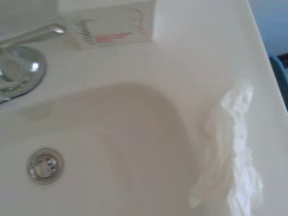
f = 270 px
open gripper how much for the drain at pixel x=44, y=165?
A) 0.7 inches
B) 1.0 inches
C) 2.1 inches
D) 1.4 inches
C
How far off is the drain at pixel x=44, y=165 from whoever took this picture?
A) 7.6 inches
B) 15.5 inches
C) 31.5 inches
B
